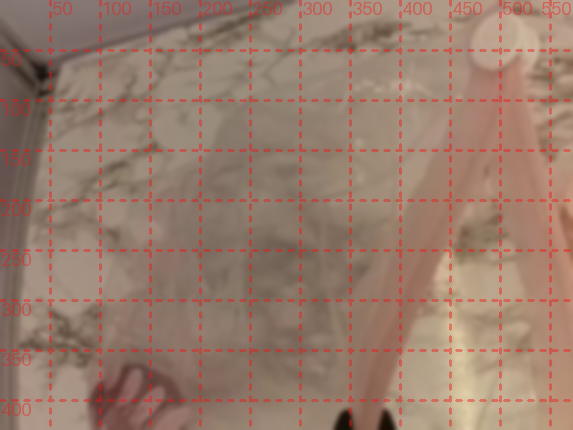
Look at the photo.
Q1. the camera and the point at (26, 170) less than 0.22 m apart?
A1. No

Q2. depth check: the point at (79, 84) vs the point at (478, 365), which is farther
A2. Seen from the camera, of the point at (79, 84) and the point at (478, 365) the further one is the point at (79, 84).

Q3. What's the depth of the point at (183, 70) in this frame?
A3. The depth of the point at (183, 70) is 0.500 m.

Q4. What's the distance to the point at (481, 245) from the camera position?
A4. The depth of the point at (481, 245) is 0.357 m.

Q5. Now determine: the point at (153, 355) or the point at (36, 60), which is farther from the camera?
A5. Depth comparison of the point at (153, 355) and the point at (36, 60): the farther is the point at (36, 60).

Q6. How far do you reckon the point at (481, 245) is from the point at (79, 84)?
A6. The distance from the point at (481, 245) to the point at (79, 84) is 0.486 m.

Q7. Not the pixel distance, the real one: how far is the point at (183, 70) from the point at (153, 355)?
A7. Measured in 3D, the distance from the point at (183, 70) to the point at (153, 355) is 0.297 m.

